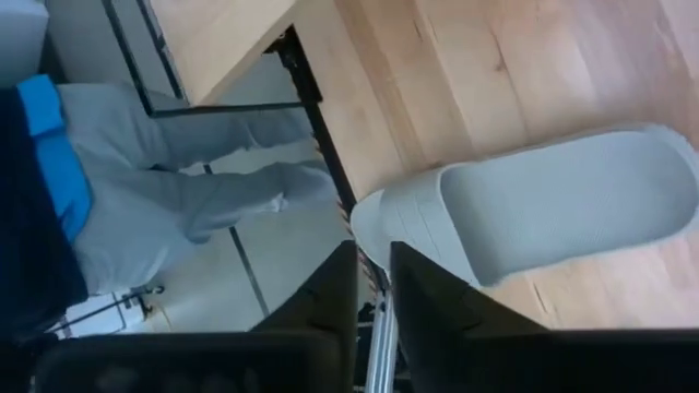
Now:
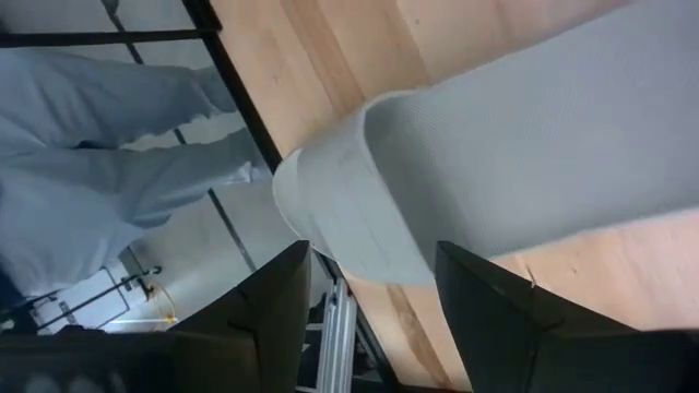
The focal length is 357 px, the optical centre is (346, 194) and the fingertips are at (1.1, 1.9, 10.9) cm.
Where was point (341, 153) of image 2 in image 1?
[421, 199]
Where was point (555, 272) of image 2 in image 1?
[552, 289]
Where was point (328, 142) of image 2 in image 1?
[410, 190]
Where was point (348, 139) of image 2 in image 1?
[428, 190]
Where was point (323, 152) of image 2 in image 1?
[405, 197]
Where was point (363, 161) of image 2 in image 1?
[439, 206]
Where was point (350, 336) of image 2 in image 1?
[394, 337]
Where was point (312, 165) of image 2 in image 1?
[400, 204]
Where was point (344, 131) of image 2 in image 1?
[424, 184]
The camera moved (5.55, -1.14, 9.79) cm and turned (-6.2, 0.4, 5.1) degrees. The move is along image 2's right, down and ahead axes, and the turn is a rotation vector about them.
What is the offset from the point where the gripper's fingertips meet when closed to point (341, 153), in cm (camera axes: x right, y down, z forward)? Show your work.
Match in image 1: (421, 199)
Lens distortion: small
With the camera's turn undone = (421, 199) rotated by (6.2, -0.4, -5.1) degrees = (417, 154)
Parallax in x = 417 - 341 = 76 px
Pixels from centre = 417 - 346 = 71 px
Depth = (focal length * move right - pixels from centre * move ahead) / parallax = (357 * 5.55 - 71 * 9.79) / 76 = (1981.35 - 695.09) / 76 = 1286.26 / 76 = 16.9 cm
Right of the camera = (x - centre x) * depth / focal length = (341 - 346) * 16.9 / 357 = -0.2 cm
Down from the camera = (y - centre y) * depth / focal length = (153 - 194) * 16.9 / 357 = -1.9 cm
Offset = (right, down, depth) - fingertips = (-0.2, -1.9, 16.9) - (1.1, 1.9, 10.9) = (-1.3, -3.8, 6.0) cm
Would closing now pinch that exact spot? no
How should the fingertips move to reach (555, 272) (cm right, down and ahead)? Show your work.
Match in image 1: (552, 289)
Lens distortion: small
With the camera's turn undone = (552, 289) rotated by (6.2, -0.4, -5.1) degrees = (550, 230)
Parallax in y = 230 - 272 = -42 px
Pixels from centre = 230 - 194 = 36 px
Depth = (focal length * move down - pixels from centre * move ahead) / parallax = (357 * (-1.14) - 36 * 9.79) / (-42) = (-406.98 - 352.44) / (-42) = -759.42 / (-42) = 18.1 cm
Right of the camera = (x - centre x) * depth / focal length = (555 - 346) * 18.1 / 357 = 10.6 cm
Down from the camera = (y - centre y) * depth / focal length = (272 - 194) * 18.1 / 357 = 4.0 cm
Offset = (right, down, depth) - fingertips = (10.6, 4.0, 18.1) - (1.1, 1.9, 10.9) = (9.5, 2.1, 7.2) cm
Would closing now pinch that exact spot? no
